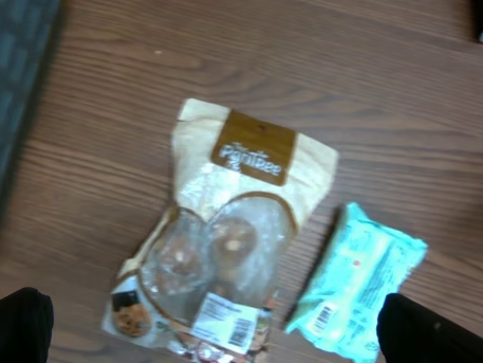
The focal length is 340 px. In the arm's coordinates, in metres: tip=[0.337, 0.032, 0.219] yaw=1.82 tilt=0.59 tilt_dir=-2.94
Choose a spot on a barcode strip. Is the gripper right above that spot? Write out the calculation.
Barcode strip: at (242, 327)
Where the gripper would land: (202, 258)
Error right in the picture ≈ 0.033 m
Error up in the picture ≈ -0.055 m
Picture right, in the arm's axes = (cos(yaw), sin(yaw)) = (cos(1.82), sin(1.82)) = (-0.247, 0.969)
Picture up, in the arm's axes = (-sin(yaw), cos(yaw)) = (-0.969, -0.247)
Move = error right × picture right + error up × picture up = 0.033 × (-0.247, 0.969) + (-0.055) × (-0.969, -0.247) = (0.045, 0.046) m
Target = tip + move = (0.337, 0.032) + (0.045, 0.046) = (0.382, 0.078) m
Length of the move = √(0.045² + 0.046²) = 0.064 m
Lined up (within 0.02 m)? 0.064 ≥ 0.02, so no
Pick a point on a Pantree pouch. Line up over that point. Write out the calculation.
Pantree pouch: at (190, 302)
Where the gripper would land: (202, 258)
Error right in the picture ≈ -0.009 m
Error up in the picture ≈ -0.036 m
Picture right, in the arm's axes = (cos(yaw), sin(yaw)) = (cos(1.82), sin(1.82)) = (-0.247, 0.969)
Picture up, in the arm's axes = (-sin(yaw), cos(yaw)) = (-0.969, -0.247)
Move = error right × picture right + error up × picture up = -0.009 × (-0.247, 0.969) + (-0.036) × (-0.969, -0.247) = (0.037, 0.000) m
Target = tip + move = (0.337, 0.032) + (0.037, 0.000) = (0.374, 0.032) m
Length of the move = √(0.037² + 0.000²) = 0.037 m
Lined up before the move (within 0.02 m)? 0.037 ≥ 0.02, so no
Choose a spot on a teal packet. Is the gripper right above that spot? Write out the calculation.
Teal packet: at (373, 254)
Where the gripper would land: (202, 258)
Error right in the picture ≈ 0.147 m
Error up in the picture ≈ 0.005 m
Picture right, in the arm's axes = (cos(yaw), sin(yaw)) = (cos(1.82), sin(1.82)) = (-0.247, 0.969)
Picture up, in the arm's axes = (-sin(yaw), cos(yaw)) = (-0.969, -0.247)
Move = error right × picture right + error up × picture up = 0.147 × (-0.247, 0.969) + 0.005 × (-0.969, -0.247) = (-0.041, 0.141) m
Target = tip + move = (0.337, 0.032) + (-0.041, 0.141) = (0.296, 0.173) m
Length of the move = √((-0.041)² + 0.141²) = 0.147 m
Lined up (within 0.02 m)? 0.147 ≥ 0.02, so no
